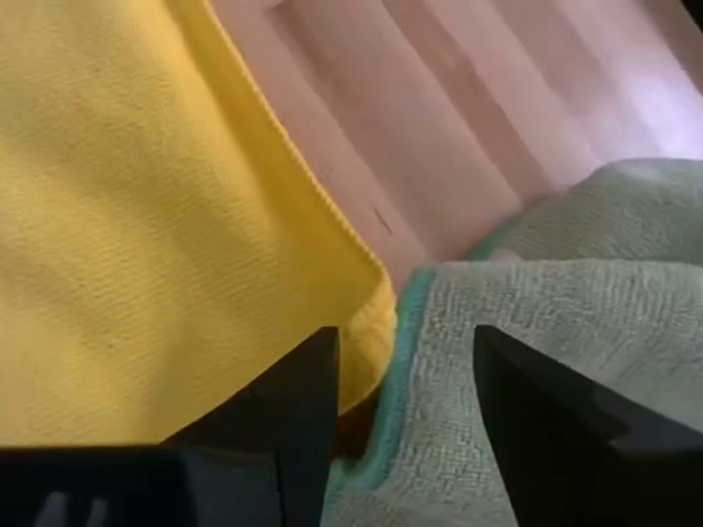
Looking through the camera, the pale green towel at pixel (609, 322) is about 11.7cm away.
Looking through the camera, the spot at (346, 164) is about 16.4cm away.
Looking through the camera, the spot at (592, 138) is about 19.3cm away.
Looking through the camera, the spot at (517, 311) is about 12.0cm away.
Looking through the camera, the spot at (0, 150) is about 13.4cm away.
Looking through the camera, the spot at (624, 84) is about 20.4cm away.
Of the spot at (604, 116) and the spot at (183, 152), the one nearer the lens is the spot at (183, 152).
